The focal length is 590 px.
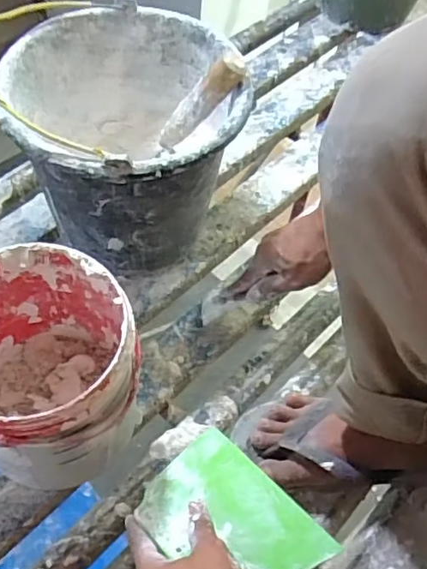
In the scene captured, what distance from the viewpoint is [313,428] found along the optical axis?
63.6 cm

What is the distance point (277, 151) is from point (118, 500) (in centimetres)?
59.1

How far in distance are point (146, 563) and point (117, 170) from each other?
346mm

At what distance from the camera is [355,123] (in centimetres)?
36.5

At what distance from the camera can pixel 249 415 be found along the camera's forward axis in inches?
25.64

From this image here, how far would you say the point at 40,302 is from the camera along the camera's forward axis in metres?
0.608

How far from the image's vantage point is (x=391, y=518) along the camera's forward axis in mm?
628

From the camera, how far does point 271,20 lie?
1.125 meters

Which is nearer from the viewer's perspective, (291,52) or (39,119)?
(39,119)

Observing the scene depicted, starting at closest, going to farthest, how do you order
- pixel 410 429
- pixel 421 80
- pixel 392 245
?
pixel 421 80, pixel 392 245, pixel 410 429

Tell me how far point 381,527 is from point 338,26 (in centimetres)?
89.2

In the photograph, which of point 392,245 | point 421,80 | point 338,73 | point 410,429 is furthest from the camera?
point 338,73

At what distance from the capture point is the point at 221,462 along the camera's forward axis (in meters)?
0.581

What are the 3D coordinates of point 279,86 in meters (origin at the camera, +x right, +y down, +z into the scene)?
(0.110, -0.334, 1.015)

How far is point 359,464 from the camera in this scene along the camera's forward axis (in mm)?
603

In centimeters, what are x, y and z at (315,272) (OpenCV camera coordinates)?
(10.9, -1.3, 65.1)

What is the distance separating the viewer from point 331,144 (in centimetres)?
38.4

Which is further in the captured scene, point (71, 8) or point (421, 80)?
point (71, 8)

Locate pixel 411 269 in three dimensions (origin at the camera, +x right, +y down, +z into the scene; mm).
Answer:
(125, -9, 385)

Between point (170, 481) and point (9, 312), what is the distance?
9.38 inches

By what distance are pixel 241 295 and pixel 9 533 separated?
1.188ft

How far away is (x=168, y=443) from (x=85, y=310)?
0.169 meters

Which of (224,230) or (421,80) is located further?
(224,230)
